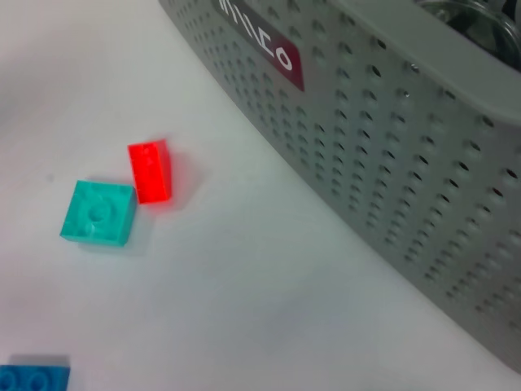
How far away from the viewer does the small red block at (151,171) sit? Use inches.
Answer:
10.0 in
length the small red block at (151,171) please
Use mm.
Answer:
32 mm
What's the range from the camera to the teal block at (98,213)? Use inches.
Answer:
10.0 in
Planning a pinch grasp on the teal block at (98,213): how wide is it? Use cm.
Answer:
3.3 cm
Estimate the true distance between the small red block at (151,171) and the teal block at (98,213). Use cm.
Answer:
3.4 cm
